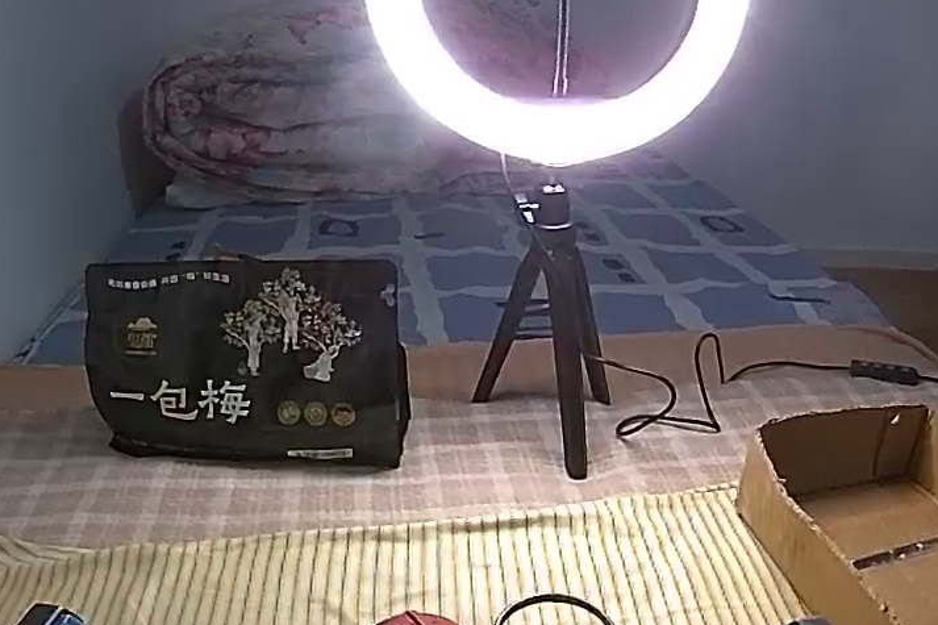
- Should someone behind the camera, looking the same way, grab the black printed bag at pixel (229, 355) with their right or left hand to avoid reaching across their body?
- Left
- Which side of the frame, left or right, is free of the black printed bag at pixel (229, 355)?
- Right
